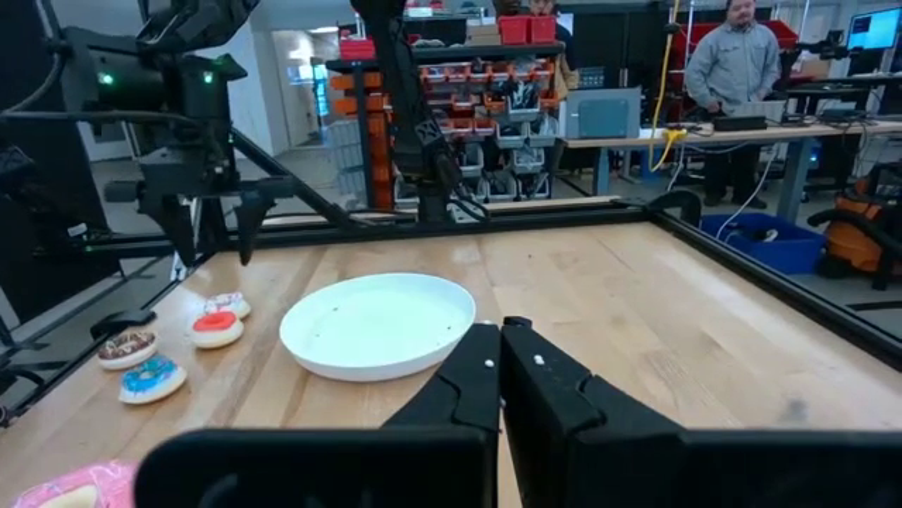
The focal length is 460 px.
Query: From the fingertips, how far forward (along the gripper axis) is the plate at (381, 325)? No need to be exact.
Result: Estimated 33cm.
Query: how far left right up down to get on the pink donut
No need to be exact.
Result: 22cm to the left and 16cm down, roughly.
Query: Going 5cm along the direction the fingers point: short of the pink donut still? Yes or no?
Result: Yes.
Query: side-to-side offset of the plate from fingertips
No need to be exact.
Result: Just about 9cm to the left.
